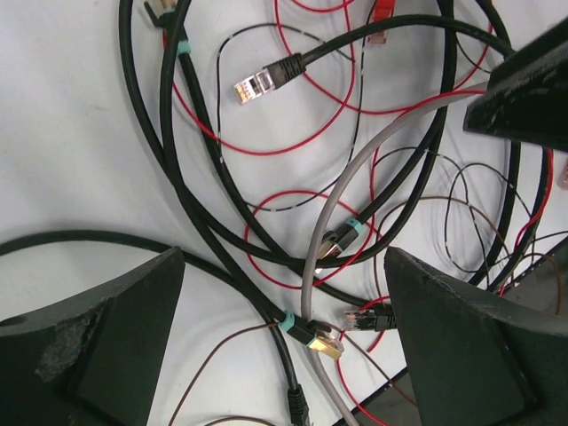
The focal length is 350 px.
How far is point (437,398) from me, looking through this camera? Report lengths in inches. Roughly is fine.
4 in
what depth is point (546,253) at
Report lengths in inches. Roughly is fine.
11 in
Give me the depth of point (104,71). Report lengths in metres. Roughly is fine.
0.19 m
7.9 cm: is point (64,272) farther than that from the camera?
yes
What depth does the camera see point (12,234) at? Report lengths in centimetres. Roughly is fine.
18 cm
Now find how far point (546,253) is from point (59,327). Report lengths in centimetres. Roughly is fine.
34 cm
